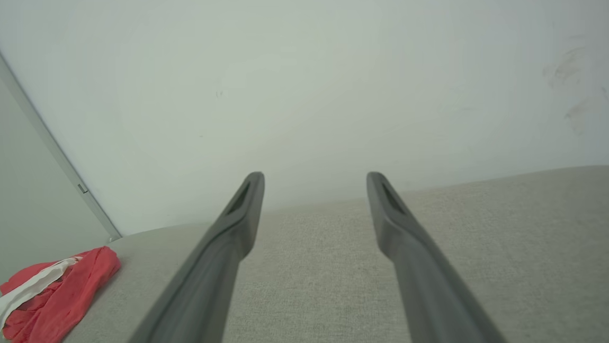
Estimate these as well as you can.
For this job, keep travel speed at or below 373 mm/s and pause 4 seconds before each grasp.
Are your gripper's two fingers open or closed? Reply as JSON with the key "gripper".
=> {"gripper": "open"}
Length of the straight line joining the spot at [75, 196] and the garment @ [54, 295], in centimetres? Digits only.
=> 62.1
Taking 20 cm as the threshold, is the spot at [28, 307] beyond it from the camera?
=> Yep.
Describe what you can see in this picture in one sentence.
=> Two grey gripper fingers reach over a plain grey surface in front of a white wall, with a bunched red and white cloth at the left edge.
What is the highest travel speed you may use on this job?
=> 373 mm/s
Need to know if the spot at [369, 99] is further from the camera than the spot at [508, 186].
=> Yep.
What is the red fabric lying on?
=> The grey surface
